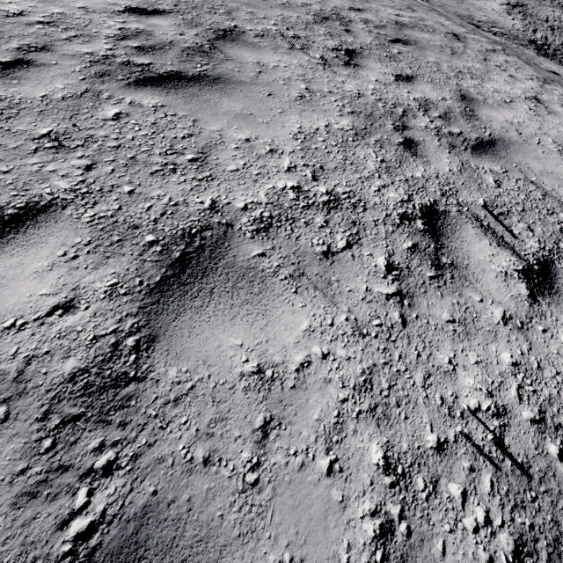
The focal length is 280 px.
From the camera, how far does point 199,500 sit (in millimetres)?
1182

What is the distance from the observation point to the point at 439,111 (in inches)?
168

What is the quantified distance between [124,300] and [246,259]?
0.78 metres

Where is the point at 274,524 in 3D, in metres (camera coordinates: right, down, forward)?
(-0.03, 1.03, 1.19)

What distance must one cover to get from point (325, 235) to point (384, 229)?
0.59 metres

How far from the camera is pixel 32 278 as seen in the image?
1553 millimetres

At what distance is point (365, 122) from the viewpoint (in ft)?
11.5

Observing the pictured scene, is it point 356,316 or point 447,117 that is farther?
point 447,117

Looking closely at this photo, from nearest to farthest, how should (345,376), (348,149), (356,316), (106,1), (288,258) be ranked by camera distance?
(345,376) → (356,316) → (288,258) → (348,149) → (106,1)

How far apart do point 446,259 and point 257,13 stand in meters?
5.66

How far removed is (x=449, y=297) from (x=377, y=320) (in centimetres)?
69

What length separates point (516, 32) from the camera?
47875mm

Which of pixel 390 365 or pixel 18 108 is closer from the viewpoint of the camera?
pixel 390 365

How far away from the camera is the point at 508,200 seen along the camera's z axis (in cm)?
318

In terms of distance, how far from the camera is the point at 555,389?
187 cm

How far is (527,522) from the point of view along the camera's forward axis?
1396 millimetres

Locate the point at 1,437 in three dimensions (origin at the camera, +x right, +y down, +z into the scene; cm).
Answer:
(-116, 64, 116)

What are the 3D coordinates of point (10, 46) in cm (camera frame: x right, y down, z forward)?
(-265, -230, 275)

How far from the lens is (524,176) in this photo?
11.9ft

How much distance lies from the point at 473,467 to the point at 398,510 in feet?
1.68

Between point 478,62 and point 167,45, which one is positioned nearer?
point 167,45

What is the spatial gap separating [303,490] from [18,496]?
3.71ft

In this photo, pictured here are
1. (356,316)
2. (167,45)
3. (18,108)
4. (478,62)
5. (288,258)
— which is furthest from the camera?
(478,62)
